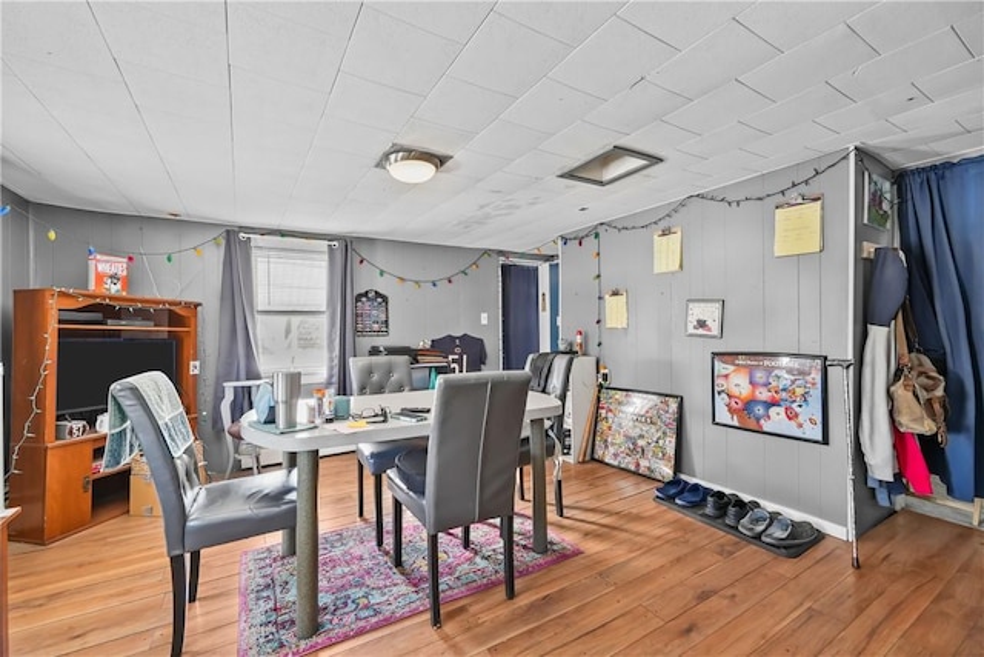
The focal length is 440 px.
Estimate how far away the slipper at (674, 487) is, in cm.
312.5
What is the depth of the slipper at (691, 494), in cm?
298.8
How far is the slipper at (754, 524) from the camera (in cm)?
259.6
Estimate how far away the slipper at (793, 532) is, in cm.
248.5
